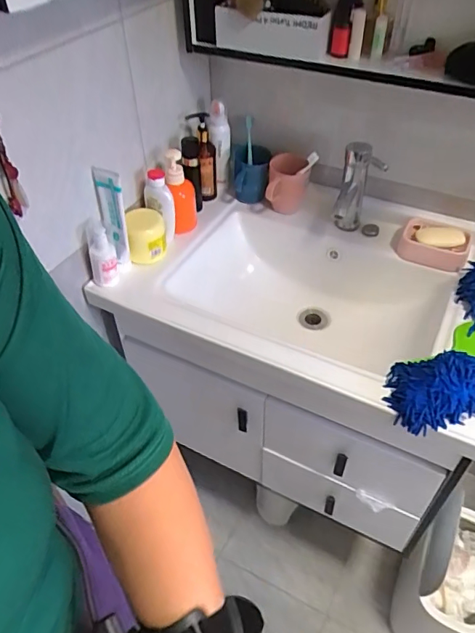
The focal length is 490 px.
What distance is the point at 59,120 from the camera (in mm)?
740

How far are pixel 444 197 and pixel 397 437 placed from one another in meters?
0.49

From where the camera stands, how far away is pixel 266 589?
1.21m

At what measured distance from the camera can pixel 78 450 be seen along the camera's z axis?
0.32 metres

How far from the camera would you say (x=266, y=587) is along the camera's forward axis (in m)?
1.22

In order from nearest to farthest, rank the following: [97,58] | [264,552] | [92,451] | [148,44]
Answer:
1. [92,451]
2. [97,58]
3. [148,44]
4. [264,552]

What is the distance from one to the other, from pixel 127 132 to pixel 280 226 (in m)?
0.38

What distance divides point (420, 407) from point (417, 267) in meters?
0.38

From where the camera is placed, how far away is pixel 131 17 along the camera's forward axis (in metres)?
0.79

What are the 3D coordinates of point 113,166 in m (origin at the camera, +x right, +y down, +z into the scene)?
(-0.215, -0.261, 0.848)

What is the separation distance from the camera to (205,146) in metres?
1.04

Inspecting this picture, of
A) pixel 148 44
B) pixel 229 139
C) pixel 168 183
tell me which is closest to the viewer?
pixel 148 44

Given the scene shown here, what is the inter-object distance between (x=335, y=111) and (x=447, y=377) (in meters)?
0.65

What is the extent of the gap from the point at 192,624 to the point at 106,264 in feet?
2.09

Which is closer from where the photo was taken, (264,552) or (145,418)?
(145,418)

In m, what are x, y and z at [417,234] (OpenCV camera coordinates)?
(0.349, -0.158, 0.944)

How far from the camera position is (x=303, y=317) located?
1052mm

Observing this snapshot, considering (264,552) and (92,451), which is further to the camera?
(264,552)

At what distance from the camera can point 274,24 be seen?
0.87 m

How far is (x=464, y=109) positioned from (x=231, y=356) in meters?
0.53

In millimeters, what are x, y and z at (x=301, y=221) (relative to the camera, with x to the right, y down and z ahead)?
(137, -205, 1050)

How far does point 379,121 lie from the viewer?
3.034ft

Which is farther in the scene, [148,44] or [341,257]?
[341,257]
